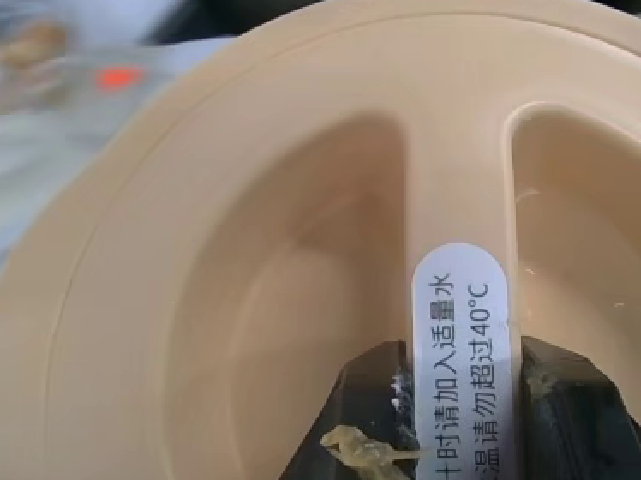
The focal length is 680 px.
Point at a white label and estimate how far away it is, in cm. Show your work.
Pixel: (468, 470)
Edge pixels: (415, 402), (511, 397)
Span in pixels = sqrt((511 - 415)^2 + (402 - 397)^2) = 96 px
True span ≈ 1.2 cm
Distance = focal length * true span / span in pixels = 680 * 1.2 / 96 = 8.5 cm
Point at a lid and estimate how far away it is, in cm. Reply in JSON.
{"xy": [175, 323], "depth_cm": 10.6}
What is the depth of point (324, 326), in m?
0.121
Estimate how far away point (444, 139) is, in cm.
11.1
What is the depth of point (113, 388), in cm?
10.0
